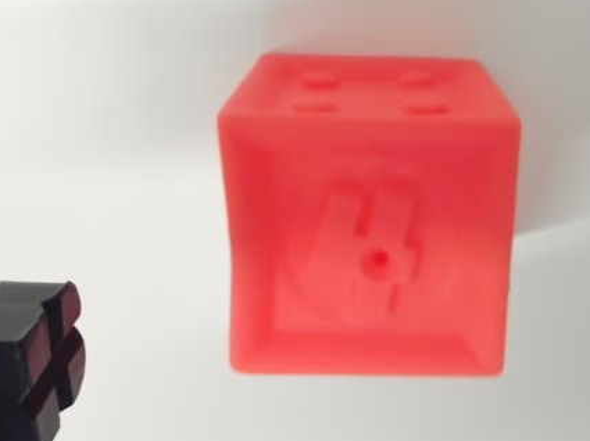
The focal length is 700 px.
the depth at the red cube (cm)?
Approximately 13.0 centimetres.
Quick check: width of the red cube (cm)?
About 5.3 centimetres, judging by the image.
